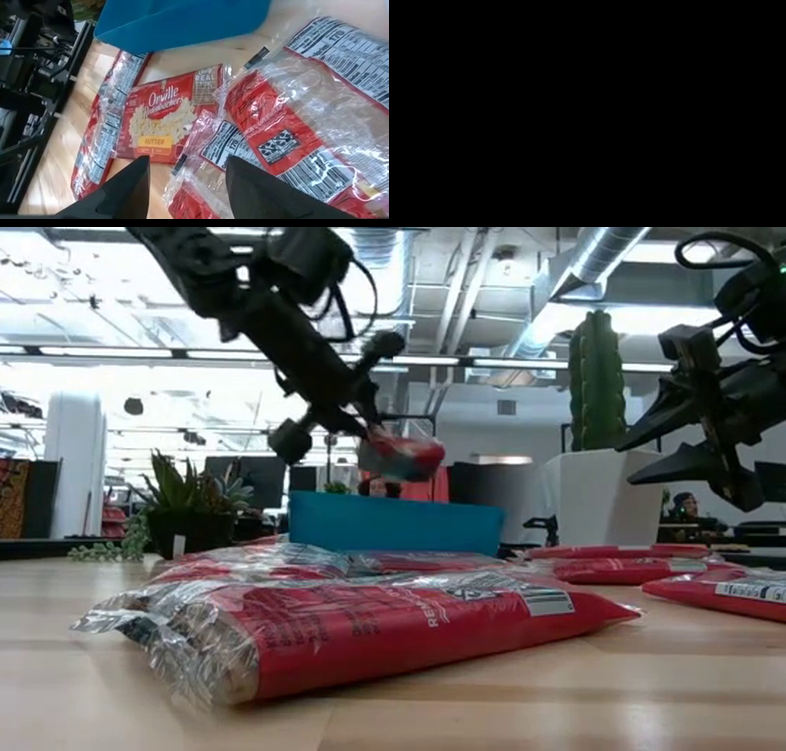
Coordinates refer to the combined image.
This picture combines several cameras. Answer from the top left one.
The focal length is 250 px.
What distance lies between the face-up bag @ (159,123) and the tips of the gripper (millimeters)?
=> 174 mm
